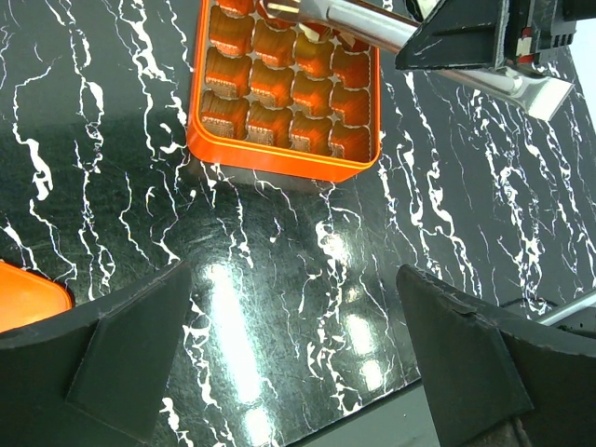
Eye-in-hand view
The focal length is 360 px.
what is distance of the spot at (21, 223) to the camera
Answer: 0.290 m
I'd like the distance from the camera to the spot at (249, 128).
Answer: 0.352 m
Camera distance of the spot at (76, 280)?
Answer: 0.299 m
What is the distance between the camera and the spot at (331, 354)?
Answer: 0.377 m
